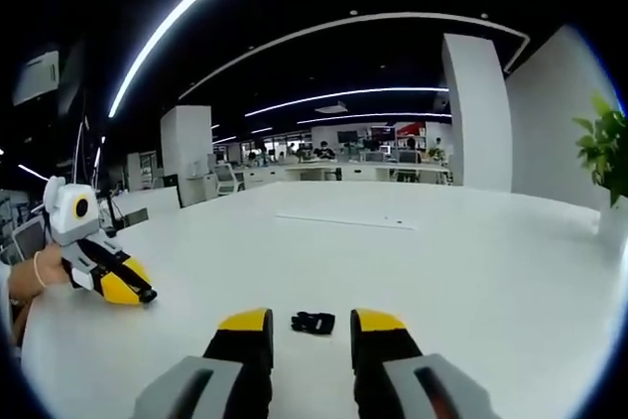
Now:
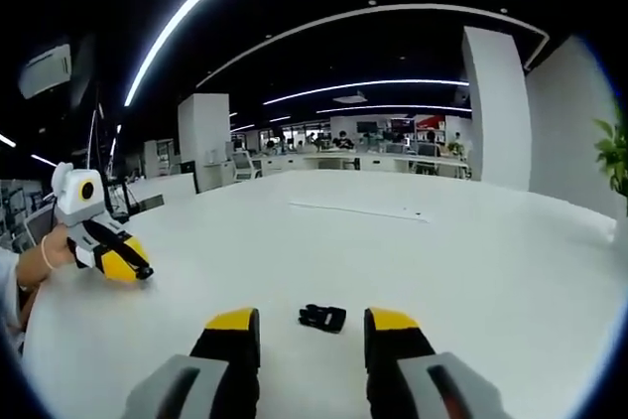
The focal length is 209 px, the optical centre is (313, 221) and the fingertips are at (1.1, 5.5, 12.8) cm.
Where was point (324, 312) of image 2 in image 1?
[315, 318]
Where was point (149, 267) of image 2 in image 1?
[151, 289]
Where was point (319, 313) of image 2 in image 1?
[310, 319]
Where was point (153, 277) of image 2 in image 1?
[156, 299]
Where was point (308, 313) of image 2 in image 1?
[299, 320]
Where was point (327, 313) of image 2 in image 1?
[318, 319]
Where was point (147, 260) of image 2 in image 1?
[148, 282]
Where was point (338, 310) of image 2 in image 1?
[328, 315]
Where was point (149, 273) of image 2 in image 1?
[152, 296]
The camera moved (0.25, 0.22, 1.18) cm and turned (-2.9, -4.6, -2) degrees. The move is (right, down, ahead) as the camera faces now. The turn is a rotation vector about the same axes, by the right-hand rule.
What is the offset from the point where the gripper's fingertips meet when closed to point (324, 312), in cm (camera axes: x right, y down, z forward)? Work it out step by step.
Match in image 1: (315, 318)
Lens distortion: small
Without the rotation = (315, 318) rotated by (2.9, 4.6, 2) degrees = (328, 306)
Disparity in y = 306 − 312 = -6 px, too small to triangulate
Depth by eye ≈ 13.4 cm
Right of the camera ≈ 0.7 cm
Down from the camera ≈ 6.2 cm
From the fingertips = (right, down, depth) − fingertips = (0.7, 6.2, 13.4) − (1.1, 5.5, 12.8) = (-0.4, 0.7, 0.6) cm
Between the fingers? maybe
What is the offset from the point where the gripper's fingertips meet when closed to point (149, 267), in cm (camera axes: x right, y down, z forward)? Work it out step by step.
Match in image 1: (151, 289)
Lens distortion: too large to triangulate
Depth by eye ≈ 17.3 cm
Right of the camera ≈ -18.1 cm
Down from the camera ≈ 5.0 cm
From the fingertips = (right, down, depth) − fingertips = (-18.1, 5.0, 17.3) − (1.1, 5.5, 12.8) = (-19.2, -0.5, 4.5) cm
Between the fingers? no
